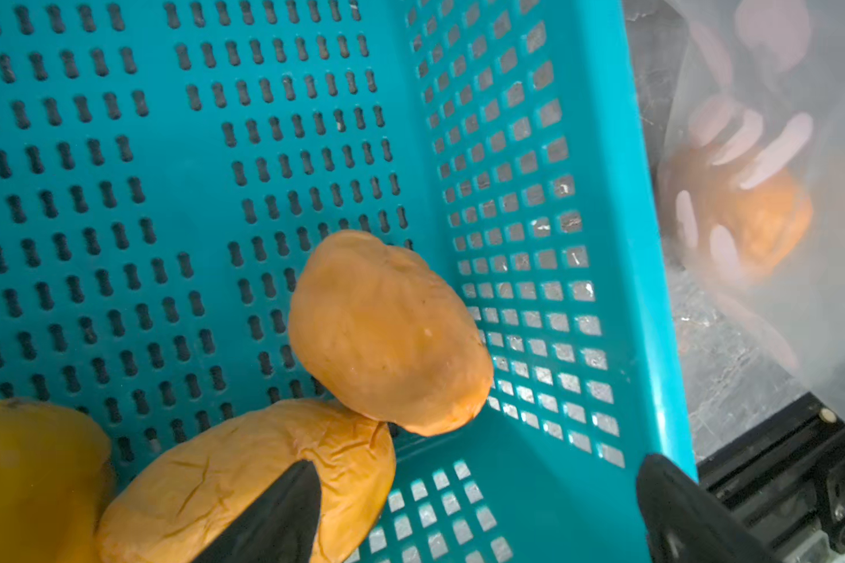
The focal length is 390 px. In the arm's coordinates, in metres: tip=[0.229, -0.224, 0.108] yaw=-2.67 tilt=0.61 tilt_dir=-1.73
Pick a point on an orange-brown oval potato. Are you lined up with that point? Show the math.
Orange-brown oval potato: at (381, 327)
Where the gripper would land, going straight down: (434, 425)
Gap right in the picture: about -0.017 m
Gap up in the picture: about 0.031 m
Picture right, in the arm's axes = (cos(yaw), sin(yaw)) = (cos(-2.67), sin(-2.67)) = (-0.891, -0.454)
Picture up, in the arm's axes = (-sin(yaw), cos(yaw)) = (0.454, -0.891)
Move = gap right * picture right + gap up * picture up = -0.017 * (-0.891, -0.454) + 0.031 * (0.454, -0.891) = (0.029, -0.020) m
Target = tip + move = (0.229, -0.224) + (0.029, -0.020) = (0.258, -0.244) m
Length of the move = sqrt(0.029^2 + (-0.020)^2) = 0.035 m
Lined up (within 0.02 m)? 0.035 >= 0.02, so no
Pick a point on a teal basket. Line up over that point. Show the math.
Teal basket: at (208, 90)
Where the gripper would land, going straight down: (434, 425)
Gap right in the picture: about -0.078 m
Gap up in the picture: about 0.118 m
Picture right, in the arm's axes = (cos(yaw), sin(yaw)) = (cos(-2.67), sin(-2.67)) = (-0.891, -0.454)
Picture up, in the arm's axes = (-sin(yaw), cos(yaw)) = (0.454, -0.891)
Move = gap right * picture right + gap up * picture up = -0.078 * (-0.891, -0.454) + 0.118 * (0.454, -0.891) = (0.123, -0.070) m
Target = tip + move = (0.229, -0.224) + (0.123, -0.070) = (0.352, -0.294) m
Length of the move = sqrt(0.123^2 + (-0.070)^2) = 0.142 m
Already lined up (within 0.02 m)? 0.142 >= 0.02, so no
